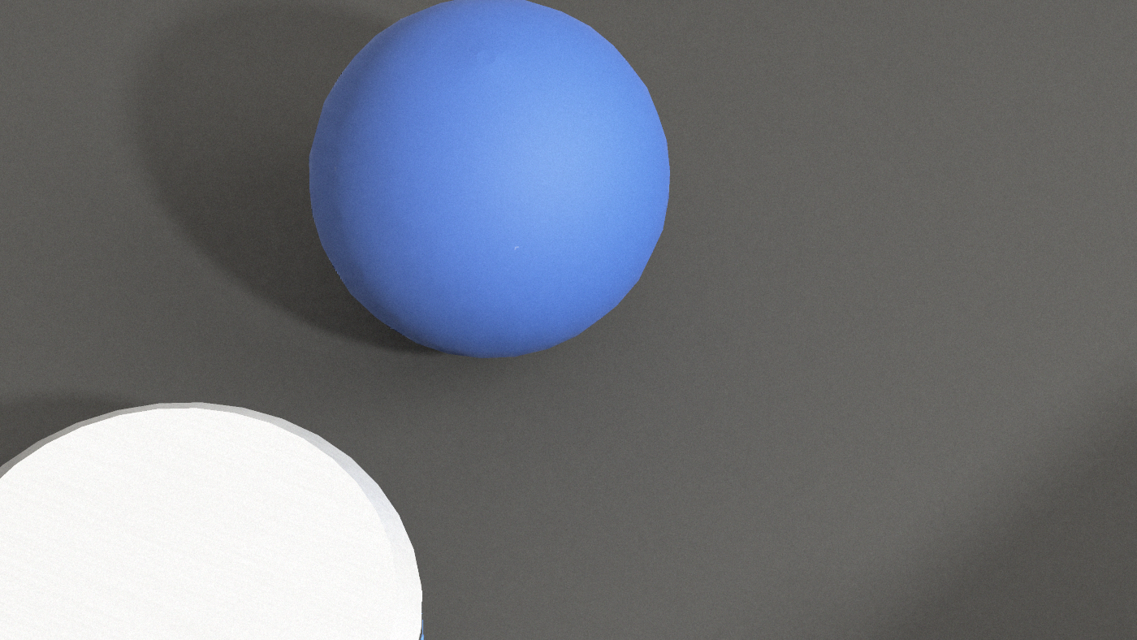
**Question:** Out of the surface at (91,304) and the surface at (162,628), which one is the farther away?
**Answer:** surface at (91,304)

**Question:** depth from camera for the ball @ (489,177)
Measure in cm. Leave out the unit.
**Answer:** 51.5

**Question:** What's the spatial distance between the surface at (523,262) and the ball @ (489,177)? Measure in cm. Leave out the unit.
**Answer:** 1.7

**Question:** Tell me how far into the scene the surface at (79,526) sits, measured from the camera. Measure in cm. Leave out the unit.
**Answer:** 50.1

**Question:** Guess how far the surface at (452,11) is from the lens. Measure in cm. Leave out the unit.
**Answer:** 53.3

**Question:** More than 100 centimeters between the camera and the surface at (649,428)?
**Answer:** No.

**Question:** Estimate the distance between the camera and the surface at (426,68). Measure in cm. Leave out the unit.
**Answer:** 52.2

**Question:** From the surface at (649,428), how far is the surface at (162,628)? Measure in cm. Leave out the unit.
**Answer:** 11.0

